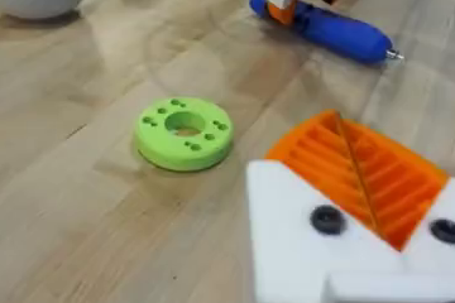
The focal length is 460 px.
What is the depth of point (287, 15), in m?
0.585
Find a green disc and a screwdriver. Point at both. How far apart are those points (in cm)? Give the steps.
Green disc: at (185, 130), depth ≈ 44.0 cm
Screwdriver: at (348, 35), depth ≈ 56.1 cm
Offset across the image ≈ 21.8 cm
Depth offset = 56.1 - 44.0 = 12.1 cm
Straight-line distance = √(offset across the image² + depth offset²) = √(21.8² + 12.1²) = 24.9 cm
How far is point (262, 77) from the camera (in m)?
0.533
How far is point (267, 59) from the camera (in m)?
0.569
